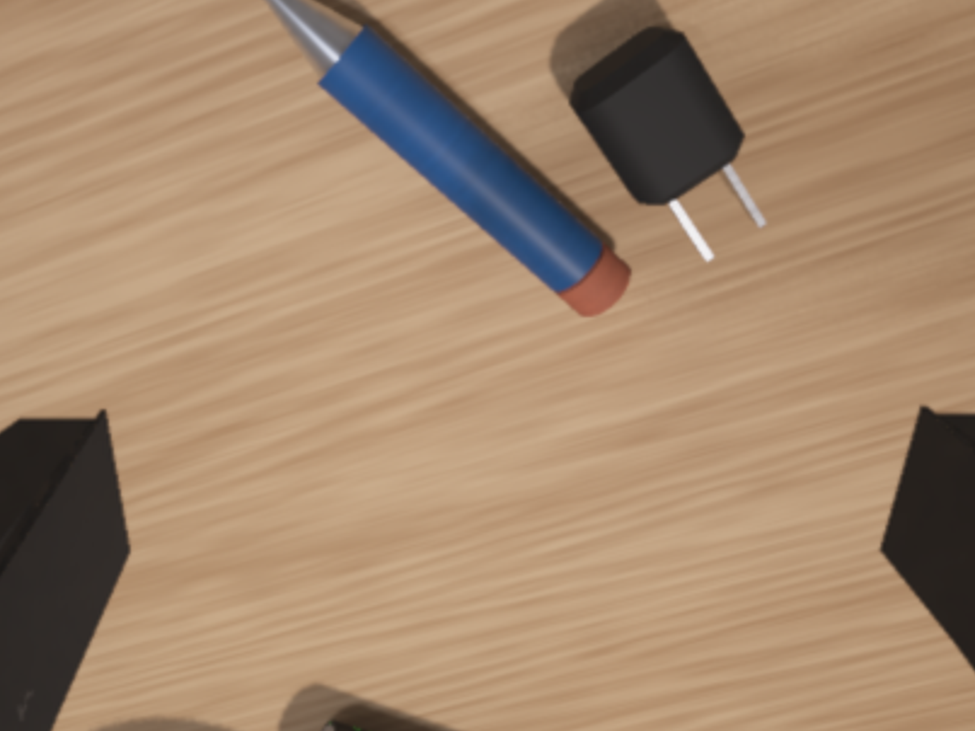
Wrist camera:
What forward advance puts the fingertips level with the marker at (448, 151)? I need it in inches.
4.1 inches
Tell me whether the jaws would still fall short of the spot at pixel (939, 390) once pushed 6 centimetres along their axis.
yes
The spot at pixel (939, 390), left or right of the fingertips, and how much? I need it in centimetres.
right by 12.7 centimetres
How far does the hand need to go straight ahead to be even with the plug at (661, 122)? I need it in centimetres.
9.9 centimetres
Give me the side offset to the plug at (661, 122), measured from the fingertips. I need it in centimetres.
right by 4.1 centimetres
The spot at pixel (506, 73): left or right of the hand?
right
